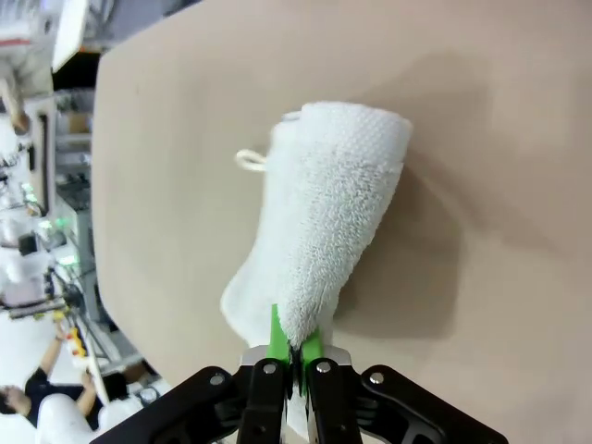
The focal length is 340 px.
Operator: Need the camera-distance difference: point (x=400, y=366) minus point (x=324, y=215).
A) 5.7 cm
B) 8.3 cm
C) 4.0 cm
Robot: B) 8.3 cm
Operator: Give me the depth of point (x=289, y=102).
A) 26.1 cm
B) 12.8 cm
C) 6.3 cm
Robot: A) 26.1 cm
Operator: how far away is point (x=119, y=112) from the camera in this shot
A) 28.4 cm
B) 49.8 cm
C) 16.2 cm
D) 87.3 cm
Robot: B) 49.8 cm
